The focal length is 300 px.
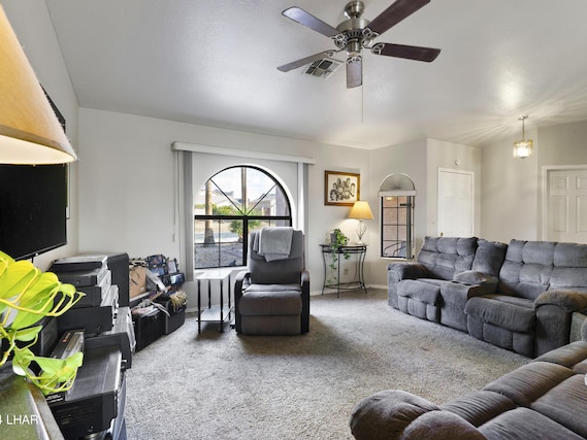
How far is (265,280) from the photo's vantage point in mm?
3607

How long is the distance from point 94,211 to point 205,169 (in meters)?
1.38

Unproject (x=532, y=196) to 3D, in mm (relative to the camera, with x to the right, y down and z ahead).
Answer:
(3596, -357, 4489)

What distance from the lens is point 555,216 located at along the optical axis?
4.43 metres

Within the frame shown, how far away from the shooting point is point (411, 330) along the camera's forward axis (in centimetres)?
323

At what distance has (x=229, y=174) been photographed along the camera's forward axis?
14.3 feet

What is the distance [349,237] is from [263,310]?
2629mm

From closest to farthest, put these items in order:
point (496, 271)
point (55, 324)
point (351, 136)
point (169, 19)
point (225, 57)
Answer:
point (55, 324)
point (169, 19)
point (225, 57)
point (496, 271)
point (351, 136)

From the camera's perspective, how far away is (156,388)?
2150 mm

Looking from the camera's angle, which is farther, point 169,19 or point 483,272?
point 483,272

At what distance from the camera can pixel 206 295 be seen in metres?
4.01

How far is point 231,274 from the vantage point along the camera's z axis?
4.22m

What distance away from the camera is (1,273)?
45 centimetres

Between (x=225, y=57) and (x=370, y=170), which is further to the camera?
(x=370, y=170)

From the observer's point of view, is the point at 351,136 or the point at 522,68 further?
the point at 351,136

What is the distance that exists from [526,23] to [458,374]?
8.46ft

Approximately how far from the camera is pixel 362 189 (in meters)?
5.35

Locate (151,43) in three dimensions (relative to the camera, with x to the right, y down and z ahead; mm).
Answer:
(-1050, -1301, 2218)

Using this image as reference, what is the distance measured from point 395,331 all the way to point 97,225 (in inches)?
138

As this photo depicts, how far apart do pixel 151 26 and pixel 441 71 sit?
7.80ft

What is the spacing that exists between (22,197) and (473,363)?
3.13 m

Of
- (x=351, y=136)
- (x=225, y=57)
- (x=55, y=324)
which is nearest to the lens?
(x=55, y=324)

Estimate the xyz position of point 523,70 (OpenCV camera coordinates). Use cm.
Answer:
(206, -134, 268)
